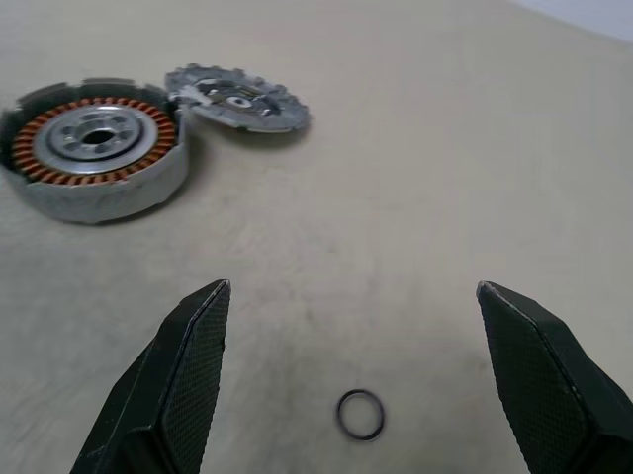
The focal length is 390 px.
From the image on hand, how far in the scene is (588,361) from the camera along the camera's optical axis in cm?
6.9

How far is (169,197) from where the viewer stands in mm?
205

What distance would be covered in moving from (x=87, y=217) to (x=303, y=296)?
10.8cm

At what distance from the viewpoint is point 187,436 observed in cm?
7.0

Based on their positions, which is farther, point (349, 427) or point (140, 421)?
point (349, 427)

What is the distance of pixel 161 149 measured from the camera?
0.650 feet

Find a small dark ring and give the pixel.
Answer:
(360, 413)

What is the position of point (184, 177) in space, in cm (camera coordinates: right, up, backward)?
(-6.8, 3.1, -20.7)

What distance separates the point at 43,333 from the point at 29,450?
0.042 metres

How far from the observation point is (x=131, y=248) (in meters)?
0.180

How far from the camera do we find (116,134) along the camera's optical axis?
19.8 centimetres

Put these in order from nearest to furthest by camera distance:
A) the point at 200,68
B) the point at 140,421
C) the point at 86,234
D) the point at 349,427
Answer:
the point at 140,421 < the point at 349,427 < the point at 86,234 < the point at 200,68

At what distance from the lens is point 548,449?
7.0 cm

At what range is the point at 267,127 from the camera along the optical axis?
8.82 inches

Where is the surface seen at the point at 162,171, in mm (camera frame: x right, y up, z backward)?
(-73, 32, -191)

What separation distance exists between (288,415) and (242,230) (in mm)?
90

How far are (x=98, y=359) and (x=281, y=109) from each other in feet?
0.580

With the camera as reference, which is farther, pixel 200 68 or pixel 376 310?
pixel 200 68
